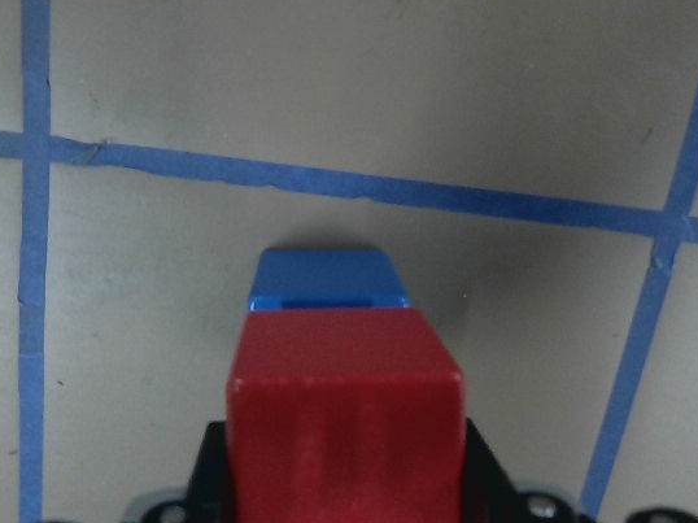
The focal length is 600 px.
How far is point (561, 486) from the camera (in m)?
0.255
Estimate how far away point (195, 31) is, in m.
0.210
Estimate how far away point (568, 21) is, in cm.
20.7
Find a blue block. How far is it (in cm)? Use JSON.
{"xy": [295, 279], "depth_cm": 19.9}
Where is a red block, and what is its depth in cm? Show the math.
Pixel: (347, 396)
Opposite edges: (227, 427), (463, 427)
Size in pixels = 463 - 227 = 236 px
Physical size ≈ 5.1 cm
Depth = focal length · physical size / size in pixels = 600 · 5.1 / 236 = 13.0 cm
